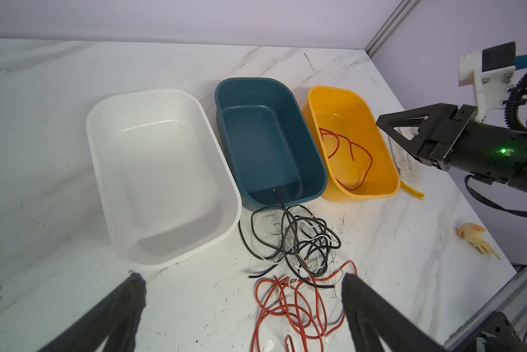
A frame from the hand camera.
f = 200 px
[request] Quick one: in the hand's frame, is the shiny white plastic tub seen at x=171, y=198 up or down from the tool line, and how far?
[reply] The gripper should go 9.0 cm down.
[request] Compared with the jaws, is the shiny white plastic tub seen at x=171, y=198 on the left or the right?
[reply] Left, no doubt.
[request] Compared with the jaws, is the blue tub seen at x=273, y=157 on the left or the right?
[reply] Right, no doubt.
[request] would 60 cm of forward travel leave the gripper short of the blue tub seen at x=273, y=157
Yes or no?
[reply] No
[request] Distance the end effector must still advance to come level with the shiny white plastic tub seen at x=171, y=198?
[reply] 20.9 cm from the fingertips.
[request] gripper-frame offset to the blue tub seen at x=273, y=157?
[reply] It's 6.0 cm right, 6.6 cm down and 31.3 cm forward in the gripper's frame.
